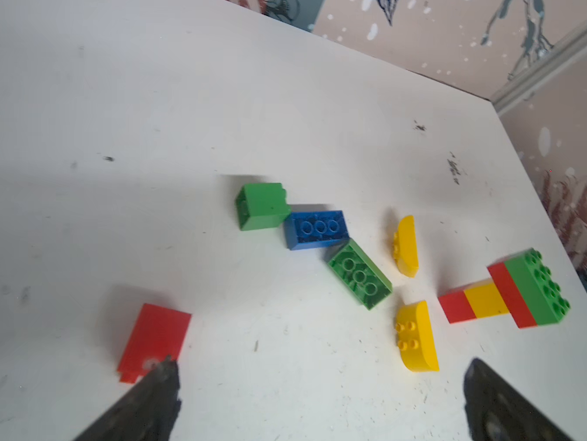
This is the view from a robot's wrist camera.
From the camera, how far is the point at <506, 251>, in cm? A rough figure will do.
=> Around 47 centimeters.
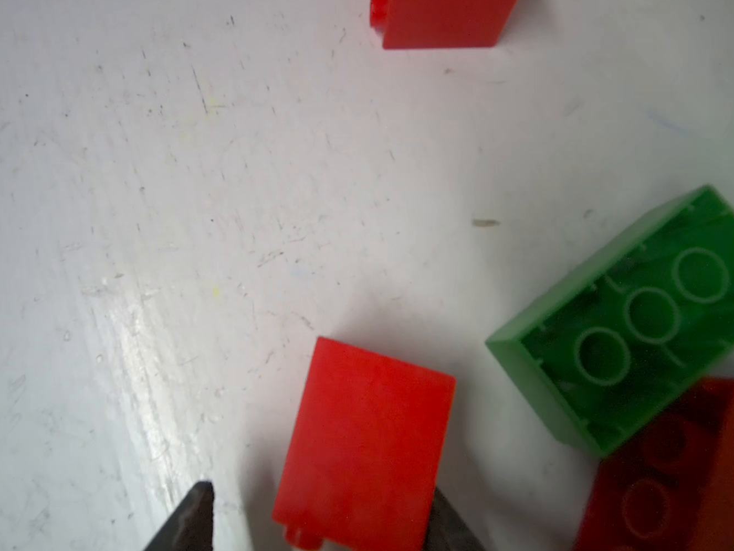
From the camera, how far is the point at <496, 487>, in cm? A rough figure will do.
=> Around 11 centimeters.
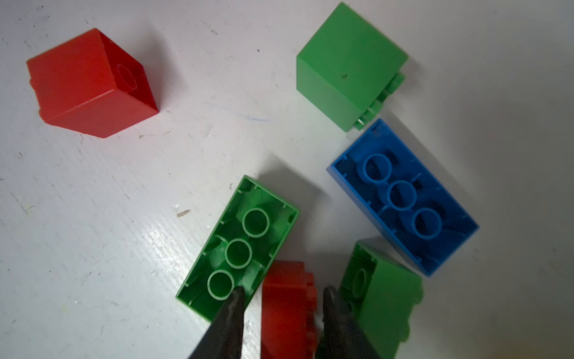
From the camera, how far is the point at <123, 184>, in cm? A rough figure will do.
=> Around 13 centimeters.
